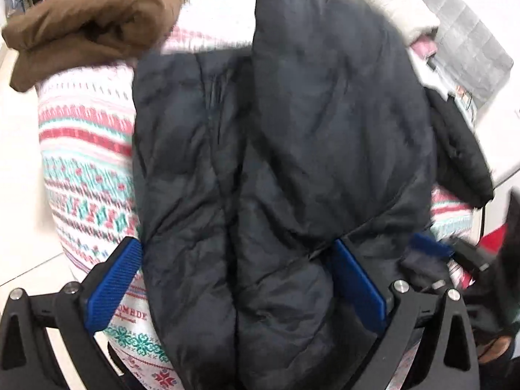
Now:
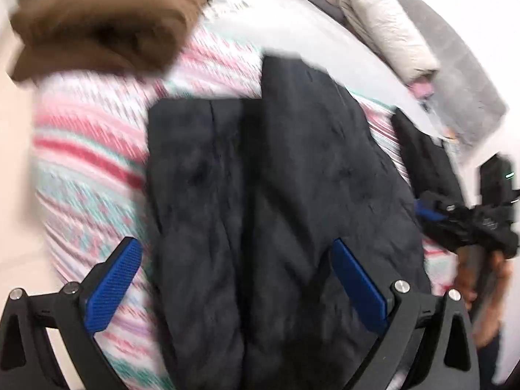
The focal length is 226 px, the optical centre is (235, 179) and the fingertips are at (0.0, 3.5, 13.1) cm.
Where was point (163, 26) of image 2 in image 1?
[140, 10]
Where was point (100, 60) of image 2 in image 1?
[90, 54]
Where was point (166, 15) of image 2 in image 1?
[142, 0]
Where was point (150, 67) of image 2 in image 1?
[138, 53]
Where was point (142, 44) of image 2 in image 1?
[126, 33]
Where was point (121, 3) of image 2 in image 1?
out of view
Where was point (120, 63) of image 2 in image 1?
[109, 54]
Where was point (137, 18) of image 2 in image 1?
[116, 8]
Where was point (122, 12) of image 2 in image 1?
[101, 6]
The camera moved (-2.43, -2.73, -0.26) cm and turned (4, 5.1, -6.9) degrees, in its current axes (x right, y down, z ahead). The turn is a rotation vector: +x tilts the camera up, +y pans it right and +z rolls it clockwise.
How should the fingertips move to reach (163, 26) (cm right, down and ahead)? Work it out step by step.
Same point in image 1: (140, 10)
Lens distortion: too large to triangulate
Depth by eye ~ 20.8 cm
Right of the camera ~ -8.4 cm
Down from the camera ~ -17.7 cm
From the fingertips = (right, down, depth) - fingertips = (-8.4, -17.7, 20.8) - (0.0, 3.5, 13.1) = (-8.4, -21.2, 7.7) cm
If I closed now, would that point be between the fingertips? no
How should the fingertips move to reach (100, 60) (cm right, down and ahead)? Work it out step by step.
Same point in image 1: (90, 54)
Lens distortion: too large to triangulate
Depth by eye ~ 20.7 cm
Right of the camera ~ -16.3 cm
Down from the camera ~ -14.3 cm
From the fingertips = (right, down, depth) - fingertips = (-16.3, -14.3, 20.7) - (0.0, 3.5, 13.1) = (-16.3, -17.8, 7.6) cm
If I closed now, would that point be between the fingertips? no
